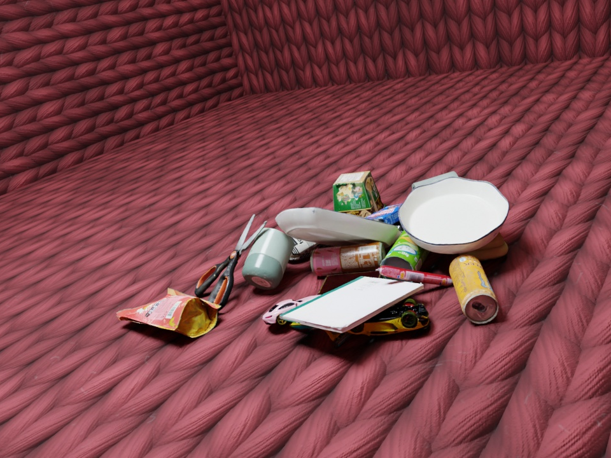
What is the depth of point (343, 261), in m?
1.157
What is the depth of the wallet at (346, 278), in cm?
112.8
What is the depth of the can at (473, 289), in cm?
98.7
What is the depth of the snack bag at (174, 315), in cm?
114.7
